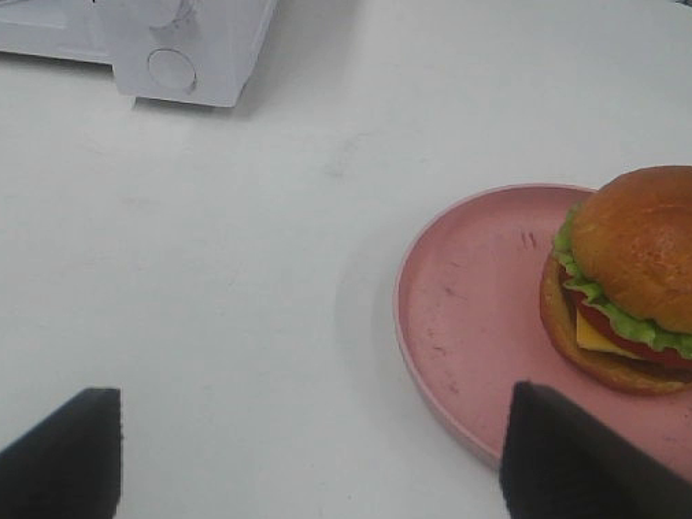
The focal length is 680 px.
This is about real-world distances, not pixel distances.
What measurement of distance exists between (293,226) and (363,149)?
0.307 ft

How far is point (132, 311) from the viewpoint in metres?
0.410

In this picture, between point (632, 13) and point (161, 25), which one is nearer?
point (161, 25)

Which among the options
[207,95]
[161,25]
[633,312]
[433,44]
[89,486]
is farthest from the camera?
[433,44]

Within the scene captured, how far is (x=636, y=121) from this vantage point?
55.4 centimetres

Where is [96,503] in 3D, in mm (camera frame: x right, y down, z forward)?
(-38, 37, 104)

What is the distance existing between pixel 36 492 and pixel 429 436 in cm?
30.7

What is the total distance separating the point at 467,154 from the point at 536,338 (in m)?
0.166

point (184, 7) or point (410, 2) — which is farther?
point (410, 2)

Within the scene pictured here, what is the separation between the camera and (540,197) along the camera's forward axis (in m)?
0.459

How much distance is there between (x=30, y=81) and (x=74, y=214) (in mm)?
157

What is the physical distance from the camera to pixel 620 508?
84mm

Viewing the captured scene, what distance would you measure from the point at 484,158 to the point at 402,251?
115mm

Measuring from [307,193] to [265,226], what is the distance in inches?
1.67

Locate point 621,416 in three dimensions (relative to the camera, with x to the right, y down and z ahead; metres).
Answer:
(0.149, 0.085, 0.382)

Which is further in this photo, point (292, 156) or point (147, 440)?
point (292, 156)

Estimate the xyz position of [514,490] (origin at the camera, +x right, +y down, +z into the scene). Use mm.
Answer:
(28, 39, 118)

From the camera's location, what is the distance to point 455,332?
410 mm

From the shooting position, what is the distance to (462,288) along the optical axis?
0.430 metres

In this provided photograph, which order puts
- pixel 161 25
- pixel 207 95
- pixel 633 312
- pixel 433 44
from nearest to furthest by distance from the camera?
pixel 633 312, pixel 161 25, pixel 207 95, pixel 433 44

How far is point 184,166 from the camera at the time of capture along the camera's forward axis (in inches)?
19.31

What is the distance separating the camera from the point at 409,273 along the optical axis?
1.378 feet

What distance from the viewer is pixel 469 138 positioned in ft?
1.734
